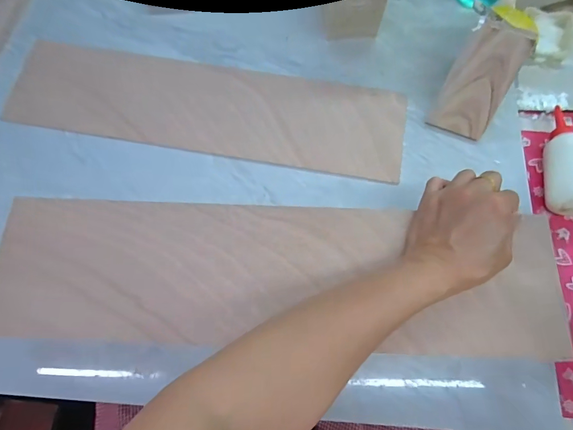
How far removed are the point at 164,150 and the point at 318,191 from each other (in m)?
0.219

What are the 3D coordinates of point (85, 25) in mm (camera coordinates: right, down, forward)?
(-312, -293, 532)

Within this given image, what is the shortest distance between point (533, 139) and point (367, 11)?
298mm

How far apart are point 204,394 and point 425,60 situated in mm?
518

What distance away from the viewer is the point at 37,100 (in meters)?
0.484

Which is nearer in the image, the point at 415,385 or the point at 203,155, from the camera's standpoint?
the point at 415,385

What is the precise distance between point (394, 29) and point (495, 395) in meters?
0.513

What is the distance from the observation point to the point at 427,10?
53.9 centimetres

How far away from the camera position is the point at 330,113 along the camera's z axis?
0.471 meters

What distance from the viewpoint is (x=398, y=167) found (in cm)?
44.9

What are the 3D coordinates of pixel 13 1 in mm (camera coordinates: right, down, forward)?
(-428, -335, 541)

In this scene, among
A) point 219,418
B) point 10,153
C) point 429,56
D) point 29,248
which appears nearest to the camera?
point 219,418

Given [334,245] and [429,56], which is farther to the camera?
[429,56]

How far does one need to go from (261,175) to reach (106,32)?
0.336 m

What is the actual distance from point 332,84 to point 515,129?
0.852 feet

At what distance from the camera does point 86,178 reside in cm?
45.3

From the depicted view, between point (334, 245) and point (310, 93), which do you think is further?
point (310, 93)

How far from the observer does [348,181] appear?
0.447 metres

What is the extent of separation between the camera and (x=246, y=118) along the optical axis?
47.7 cm

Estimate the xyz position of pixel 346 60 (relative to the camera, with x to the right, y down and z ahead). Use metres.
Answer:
(0.087, -0.226, 0.499)

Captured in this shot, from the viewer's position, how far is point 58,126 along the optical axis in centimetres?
47.9

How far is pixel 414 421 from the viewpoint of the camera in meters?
0.357

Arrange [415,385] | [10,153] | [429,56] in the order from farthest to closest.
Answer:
1. [429,56]
2. [10,153]
3. [415,385]
